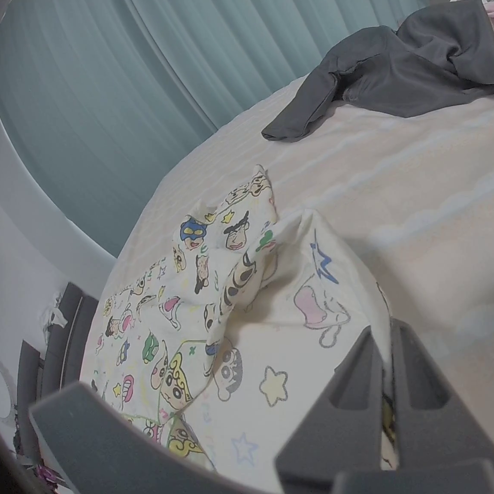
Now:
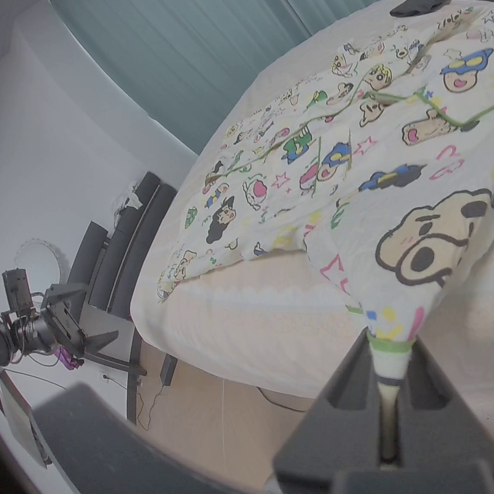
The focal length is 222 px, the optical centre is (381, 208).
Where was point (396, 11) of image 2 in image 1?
[267, 132]
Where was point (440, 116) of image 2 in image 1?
out of view
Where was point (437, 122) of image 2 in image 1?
out of view
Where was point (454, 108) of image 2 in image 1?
out of view
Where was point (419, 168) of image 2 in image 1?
out of view
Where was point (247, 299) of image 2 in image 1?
out of view
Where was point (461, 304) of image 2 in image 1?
out of view
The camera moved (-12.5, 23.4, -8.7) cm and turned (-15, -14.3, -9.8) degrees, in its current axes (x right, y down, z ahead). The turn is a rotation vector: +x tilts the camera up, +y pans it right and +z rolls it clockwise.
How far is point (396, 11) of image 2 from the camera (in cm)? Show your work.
Same point in image 1: (267, 132)
Lens distortion: too large to triangulate
Depth by eye ≈ 44.9 cm
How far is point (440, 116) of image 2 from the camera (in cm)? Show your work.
Same point in image 1: out of view, so can't triangulate
Depth by eye ≈ 17.2 cm
